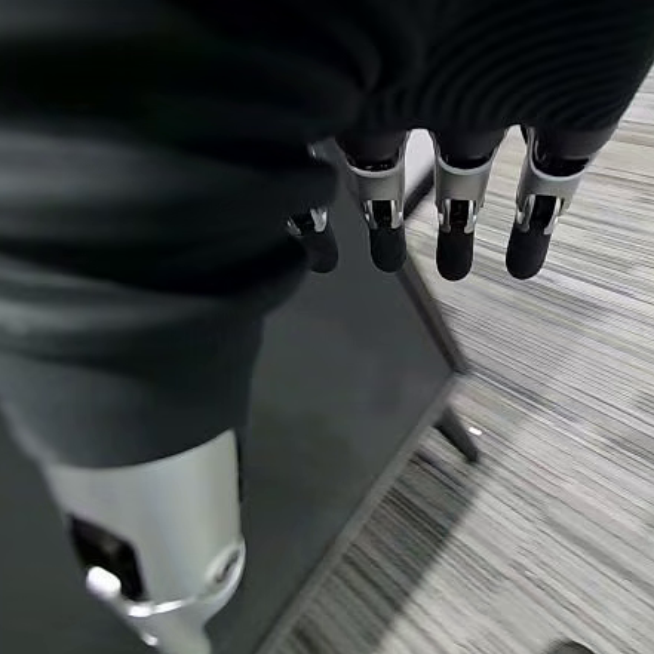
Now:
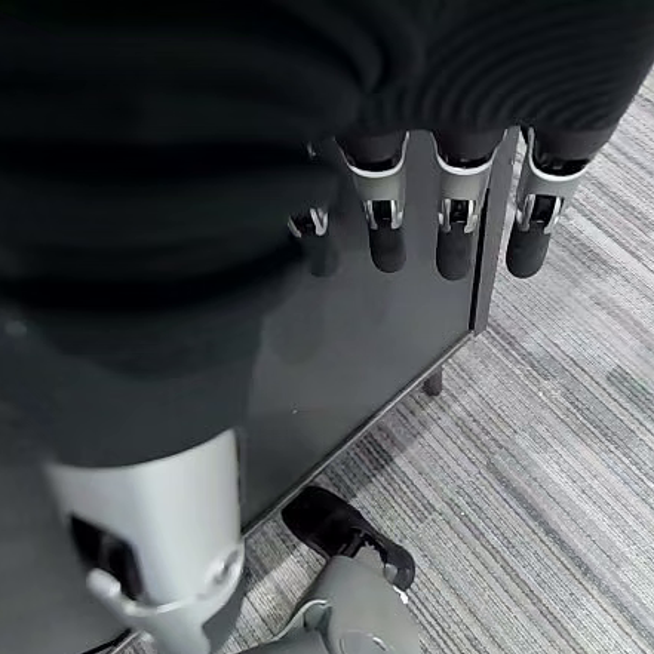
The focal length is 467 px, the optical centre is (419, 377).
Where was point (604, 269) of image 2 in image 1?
[598, 312]
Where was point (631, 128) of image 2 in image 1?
[583, 197]
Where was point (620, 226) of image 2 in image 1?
[603, 275]
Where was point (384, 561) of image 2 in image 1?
hidden
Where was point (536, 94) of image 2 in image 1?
on the gripper
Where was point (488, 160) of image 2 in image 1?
on the gripper
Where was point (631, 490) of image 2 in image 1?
out of view
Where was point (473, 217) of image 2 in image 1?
on the gripper
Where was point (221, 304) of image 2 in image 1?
on the gripper
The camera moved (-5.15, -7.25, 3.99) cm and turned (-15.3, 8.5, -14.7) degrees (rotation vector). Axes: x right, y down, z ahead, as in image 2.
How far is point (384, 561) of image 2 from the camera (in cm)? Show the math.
Same point in image 1: hidden, so can't triangulate
Depth ≈ 53.1 cm
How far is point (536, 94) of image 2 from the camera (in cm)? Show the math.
Same point in image 1: it moves with the camera, so can't triangulate
Depth ≈ 7.1 cm
